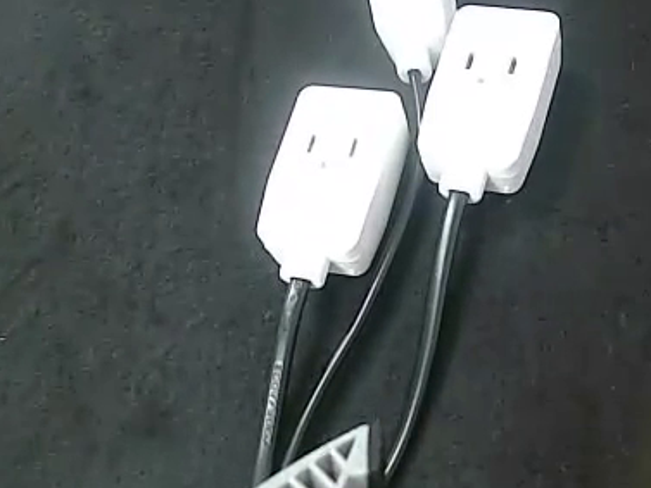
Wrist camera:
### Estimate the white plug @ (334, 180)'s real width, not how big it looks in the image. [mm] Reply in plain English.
The white plug @ (334, 180) measures 32 millimetres across.

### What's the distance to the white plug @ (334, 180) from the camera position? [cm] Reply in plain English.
Looking through the camera, the white plug @ (334, 180) is about 20.1 centimetres away.

